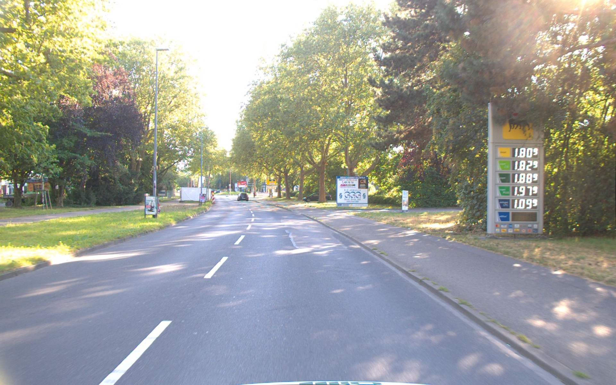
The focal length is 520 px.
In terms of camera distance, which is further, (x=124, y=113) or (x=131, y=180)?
(x=131, y=180)

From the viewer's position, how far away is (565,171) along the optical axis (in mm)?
16200

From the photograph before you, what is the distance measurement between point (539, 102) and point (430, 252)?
19.7ft

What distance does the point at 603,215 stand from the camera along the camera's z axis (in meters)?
15.9

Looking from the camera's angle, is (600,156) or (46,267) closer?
(46,267)

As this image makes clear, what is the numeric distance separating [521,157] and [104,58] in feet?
51.7

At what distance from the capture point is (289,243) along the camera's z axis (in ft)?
51.2

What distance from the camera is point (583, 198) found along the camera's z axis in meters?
15.8

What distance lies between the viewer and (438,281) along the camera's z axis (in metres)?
8.97

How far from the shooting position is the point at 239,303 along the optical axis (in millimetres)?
7117

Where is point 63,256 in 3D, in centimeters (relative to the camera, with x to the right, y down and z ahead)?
(-580, 148, 1202)

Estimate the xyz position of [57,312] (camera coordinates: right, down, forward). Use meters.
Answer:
(-3.23, 1.49, 6.56)

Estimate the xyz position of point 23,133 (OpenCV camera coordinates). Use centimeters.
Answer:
(-1413, -261, 2530)

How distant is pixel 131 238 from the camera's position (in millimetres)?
17441

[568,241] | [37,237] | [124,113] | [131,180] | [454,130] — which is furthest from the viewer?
[131,180]

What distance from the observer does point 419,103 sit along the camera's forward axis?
24826 millimetres

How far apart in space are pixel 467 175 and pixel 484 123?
4.11 metres

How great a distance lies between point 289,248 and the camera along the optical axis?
14347 mm

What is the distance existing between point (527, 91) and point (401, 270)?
9.37 metres

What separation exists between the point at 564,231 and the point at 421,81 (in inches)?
509

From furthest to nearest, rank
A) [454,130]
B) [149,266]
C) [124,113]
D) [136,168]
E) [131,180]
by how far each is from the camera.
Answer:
[136,168] > [131,180] > [124,113] > [454,130] > [149,266]

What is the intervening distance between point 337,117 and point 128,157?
2435 cm

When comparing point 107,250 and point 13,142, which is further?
point 13,142
